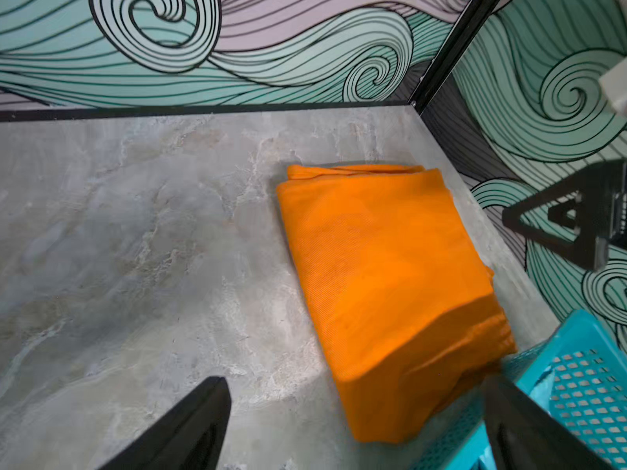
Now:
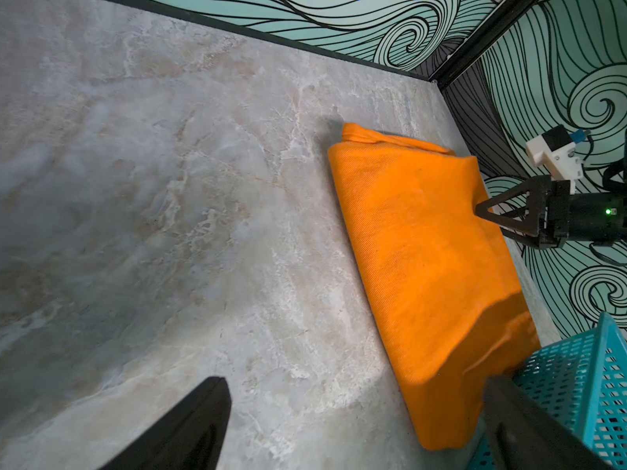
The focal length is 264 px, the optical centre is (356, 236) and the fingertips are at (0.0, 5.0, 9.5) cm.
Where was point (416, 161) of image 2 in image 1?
[360, 185]
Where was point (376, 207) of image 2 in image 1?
[313, 231]
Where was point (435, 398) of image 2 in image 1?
[367, 394]
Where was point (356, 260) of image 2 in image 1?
[299, 277]
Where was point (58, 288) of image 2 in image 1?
[65, 311]
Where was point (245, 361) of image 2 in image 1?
[191, 360]
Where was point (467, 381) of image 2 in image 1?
[413, 380]
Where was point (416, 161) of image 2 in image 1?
[359, 185]
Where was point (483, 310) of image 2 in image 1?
[439, 314]
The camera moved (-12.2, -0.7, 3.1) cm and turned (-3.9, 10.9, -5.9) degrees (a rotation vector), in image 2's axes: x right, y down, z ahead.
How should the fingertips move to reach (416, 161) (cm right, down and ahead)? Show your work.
Match in image 1: (360, 185)
Lens distortion: small
Corrected for the turn = (360, 185) rotated by (3.9, -10.9, 5.9) degrees = (315, 163)
Disparity in x = 315 - 416 = -101 px
Pixels from centre = 315 - 356 = -41 px
Depth = (focal length * move right - pixels from centre * move ahead) / disparity = (264 * (-12.2) - (-41) * 3.1) / (-101) = (-3220.8 - (-127.1)) / (-101) = -3093.7 / (-101) = 30.6 cm
Right of the camera: about 7.0 cm
Down from the camera: about -8.1 cm
Offset = (right, down, depth) - fingertips = (7.0, -8.1, 30.6) - (0.0, 5.0, 9.5) = (7.0, -13.1, 21.1) cm
Between the fingers? no
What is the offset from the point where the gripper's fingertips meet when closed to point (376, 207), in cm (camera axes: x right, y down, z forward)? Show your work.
Match in image 1: (313, 231)
Lens distortion: small
Corrected for the turn = (313, 231) rotated by (3.9, -10.9, 5.9) degrees = (261, 205)
Disparity in x = 261 - 376 = -115 px
Pixels from centre = 261 - 356 = -95 px
Depth = (focal length * move right - pixels from centre * move ahead) / disparity = (264 * (-12.2) - (-95) * 3.1) / (-115) = (-3220.8 - (-294.5)) / (-115) = -2926.3 / (-115) = 25.4 cm
Right of the camera = (x - centre x) * depth / focal length = (376 - 356) * 25.4 / 264 = 1.9 cm
Down from the camera = (y - centre y) * depth / focal length = (207 - 236) * 25.4 / 264 = -2.8 cm
Offset = (right, down, depth) - fingertips = (1.9, -2.8, 25.4) - (0.0, 5.0, 9.5) = (1.9, -7.8, 15.9) cm
Between the fingers? no
